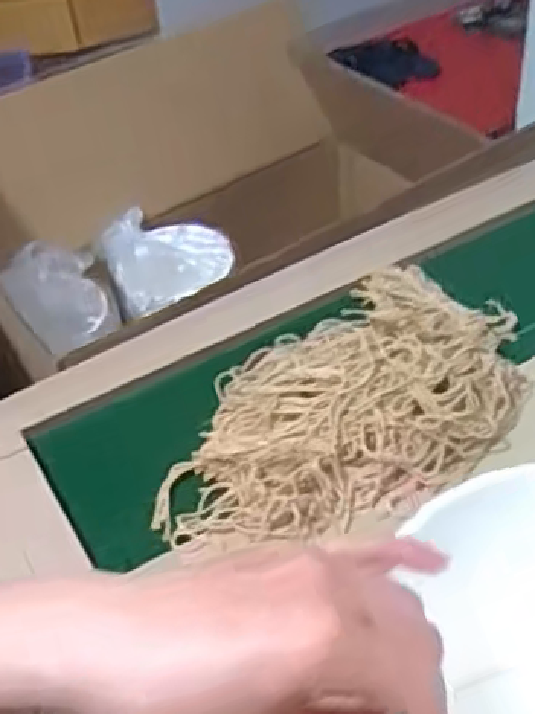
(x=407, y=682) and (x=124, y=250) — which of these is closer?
(x=407, y=682)

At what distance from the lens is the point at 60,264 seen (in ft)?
3.88

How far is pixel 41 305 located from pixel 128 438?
1.862 ft

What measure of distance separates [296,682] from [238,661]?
18 mm

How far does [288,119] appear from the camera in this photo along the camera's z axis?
7.153 feet

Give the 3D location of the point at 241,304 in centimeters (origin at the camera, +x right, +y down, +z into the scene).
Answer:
(-1.9, -3.9, 66.4)

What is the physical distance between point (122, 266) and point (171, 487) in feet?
2.42

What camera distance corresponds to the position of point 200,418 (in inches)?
24.74

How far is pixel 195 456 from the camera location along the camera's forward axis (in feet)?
1.84

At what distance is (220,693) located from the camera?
0.868 feet

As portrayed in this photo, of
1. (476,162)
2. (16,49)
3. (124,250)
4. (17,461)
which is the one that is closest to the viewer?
(17,461)

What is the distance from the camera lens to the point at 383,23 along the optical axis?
2.59 metres

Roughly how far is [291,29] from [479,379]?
1539 mm

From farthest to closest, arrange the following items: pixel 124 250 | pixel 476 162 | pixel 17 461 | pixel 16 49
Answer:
pixel 16 49 → pixel 124 250 → pixel 476 162 → pixel 17 461

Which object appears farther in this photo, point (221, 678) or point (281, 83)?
point (281, 83)

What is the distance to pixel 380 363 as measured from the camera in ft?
1.78

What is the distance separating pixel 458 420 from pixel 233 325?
0.19 m

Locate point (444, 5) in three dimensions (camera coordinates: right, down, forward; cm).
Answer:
(49.5, -98.0, 251.4)

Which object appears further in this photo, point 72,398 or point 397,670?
point 72,398

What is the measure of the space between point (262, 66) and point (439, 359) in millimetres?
1682

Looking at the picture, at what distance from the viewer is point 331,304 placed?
664 millimetres

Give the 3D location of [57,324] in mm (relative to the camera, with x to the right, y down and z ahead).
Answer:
(-270, -41, 1148)

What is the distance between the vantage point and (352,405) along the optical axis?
1.742 ft
